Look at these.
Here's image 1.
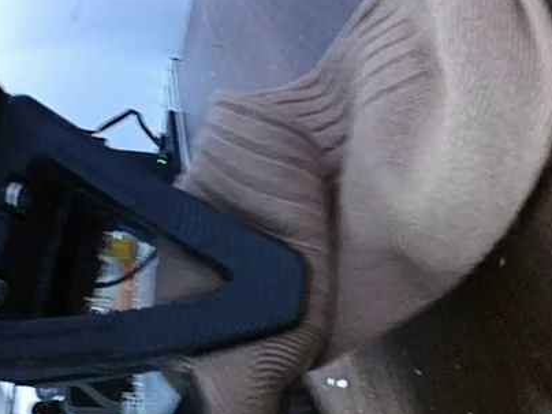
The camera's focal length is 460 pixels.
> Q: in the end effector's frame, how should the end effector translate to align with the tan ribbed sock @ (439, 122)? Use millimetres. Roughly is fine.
right 35mm; up 58mm
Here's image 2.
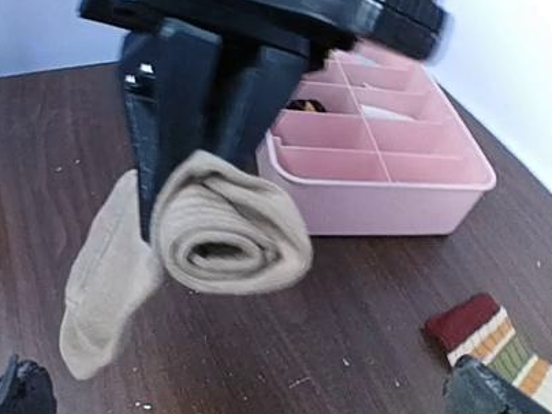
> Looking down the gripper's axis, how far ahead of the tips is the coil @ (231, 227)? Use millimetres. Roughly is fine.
roughly 47mm
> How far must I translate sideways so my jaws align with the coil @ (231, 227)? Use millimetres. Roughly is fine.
left 4mm
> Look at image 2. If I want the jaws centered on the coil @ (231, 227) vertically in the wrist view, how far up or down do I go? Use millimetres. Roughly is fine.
up 13mm
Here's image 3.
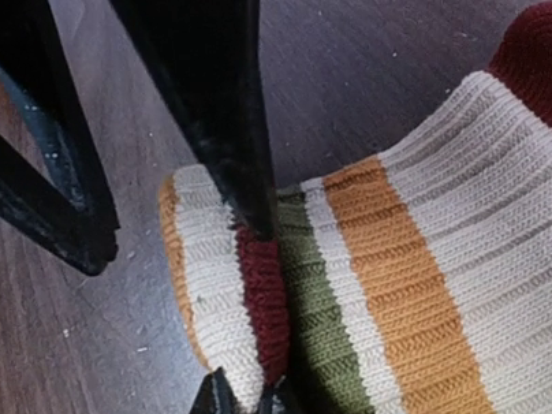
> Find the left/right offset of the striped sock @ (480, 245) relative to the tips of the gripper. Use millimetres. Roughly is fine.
right 51mm
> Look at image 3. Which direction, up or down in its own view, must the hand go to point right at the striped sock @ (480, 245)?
up
